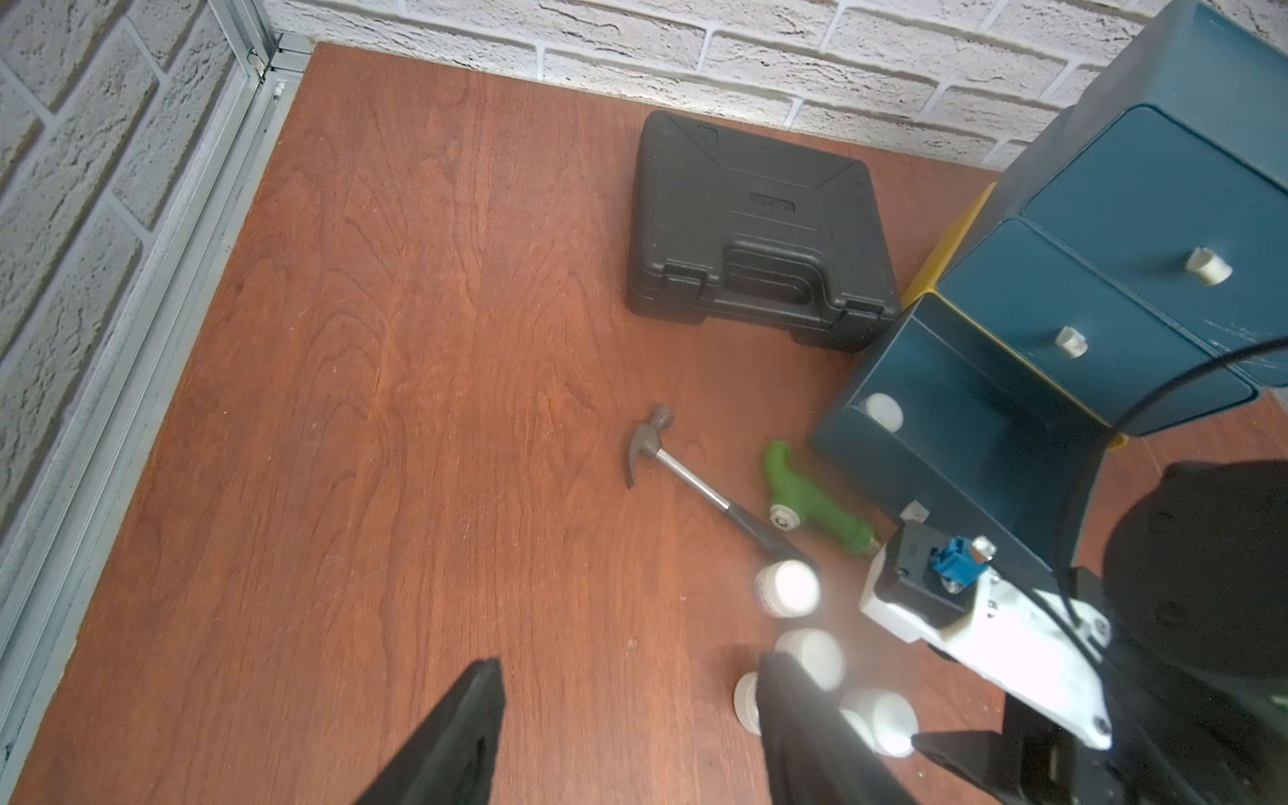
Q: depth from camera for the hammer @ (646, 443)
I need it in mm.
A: 344mm
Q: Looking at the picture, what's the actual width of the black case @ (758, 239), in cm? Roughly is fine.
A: 22cm
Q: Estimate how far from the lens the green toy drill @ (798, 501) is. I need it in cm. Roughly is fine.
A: 35cm
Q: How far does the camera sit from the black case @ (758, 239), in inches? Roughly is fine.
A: 15in
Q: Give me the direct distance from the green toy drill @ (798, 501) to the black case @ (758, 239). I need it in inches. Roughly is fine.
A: 8in
